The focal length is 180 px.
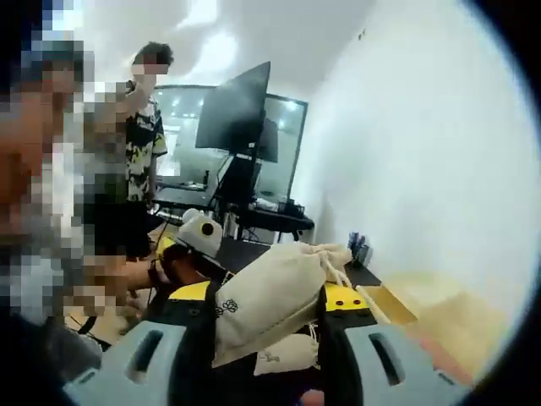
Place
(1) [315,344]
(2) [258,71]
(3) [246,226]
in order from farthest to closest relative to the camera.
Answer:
(3) [246,226], (2) [258,71], (1) [315,344]

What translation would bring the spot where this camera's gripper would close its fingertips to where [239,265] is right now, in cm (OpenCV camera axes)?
(-10.0, 13.7, 39.5)

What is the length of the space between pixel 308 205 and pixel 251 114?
1250 millimetres

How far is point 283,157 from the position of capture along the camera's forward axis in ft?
8.630

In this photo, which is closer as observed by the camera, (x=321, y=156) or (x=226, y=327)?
(x=226, y=327)

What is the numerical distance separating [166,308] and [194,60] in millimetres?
2867

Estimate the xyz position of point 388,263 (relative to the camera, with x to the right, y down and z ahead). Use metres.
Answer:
(0.454, 0.230, 0.539)

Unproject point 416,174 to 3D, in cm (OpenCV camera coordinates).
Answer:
(52.1, -9.9, 46.7)

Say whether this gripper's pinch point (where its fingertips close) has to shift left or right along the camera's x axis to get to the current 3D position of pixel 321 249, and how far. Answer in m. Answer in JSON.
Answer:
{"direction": "right", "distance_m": 0.025}

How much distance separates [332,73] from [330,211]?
1.520m

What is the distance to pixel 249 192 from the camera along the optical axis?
1.229m

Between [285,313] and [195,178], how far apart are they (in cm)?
279.1

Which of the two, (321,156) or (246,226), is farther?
(321,156)

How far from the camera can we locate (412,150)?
48.6cm

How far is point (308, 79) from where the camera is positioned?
76.89 inches

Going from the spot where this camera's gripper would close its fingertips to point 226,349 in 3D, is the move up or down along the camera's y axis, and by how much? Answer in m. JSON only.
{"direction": "down", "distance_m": 0.031}

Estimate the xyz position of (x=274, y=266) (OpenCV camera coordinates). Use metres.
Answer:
(0.004, 0.039, 0.105)

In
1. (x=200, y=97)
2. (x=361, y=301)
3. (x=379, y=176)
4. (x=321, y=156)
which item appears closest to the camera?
(x=361, y=301)

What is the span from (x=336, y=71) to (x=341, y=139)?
909 millimetres

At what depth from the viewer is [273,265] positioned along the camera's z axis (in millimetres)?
105

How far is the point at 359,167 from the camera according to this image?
89.7 centimetres

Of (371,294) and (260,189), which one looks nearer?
(371,294)

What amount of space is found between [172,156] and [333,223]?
266.3 centimetres

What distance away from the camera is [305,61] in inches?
63.70

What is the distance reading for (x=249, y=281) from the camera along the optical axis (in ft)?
0.330

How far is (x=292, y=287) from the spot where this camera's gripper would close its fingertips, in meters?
0.033

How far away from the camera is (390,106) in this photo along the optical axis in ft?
2.007
